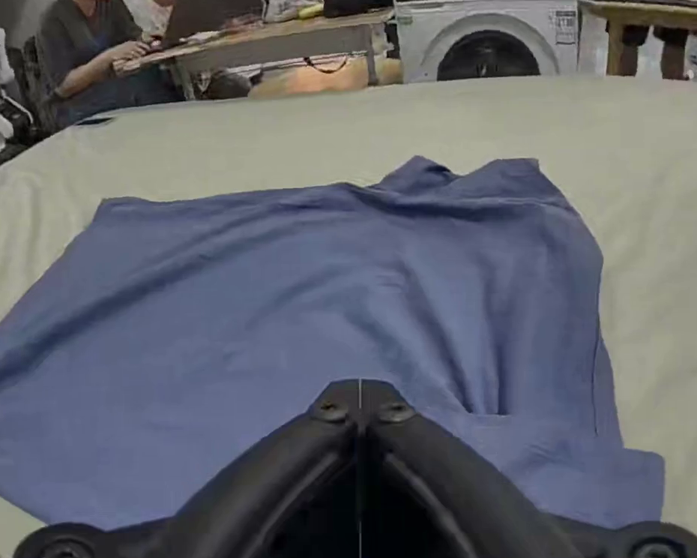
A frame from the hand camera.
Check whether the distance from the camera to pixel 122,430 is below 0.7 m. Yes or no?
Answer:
Yes.
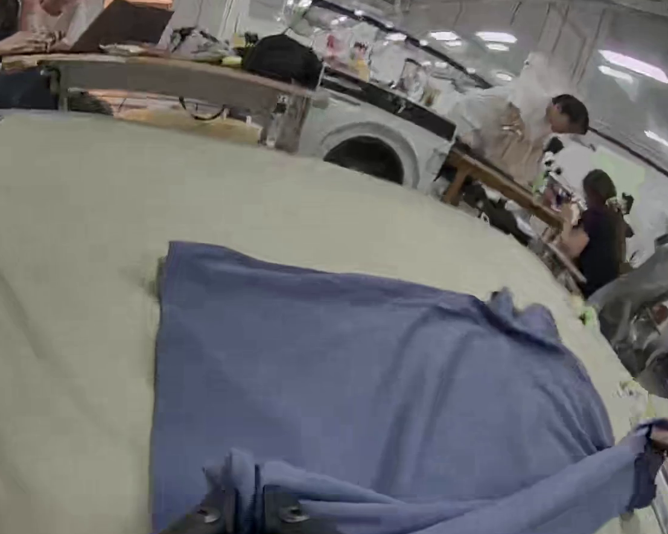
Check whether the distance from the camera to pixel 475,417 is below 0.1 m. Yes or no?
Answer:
No.
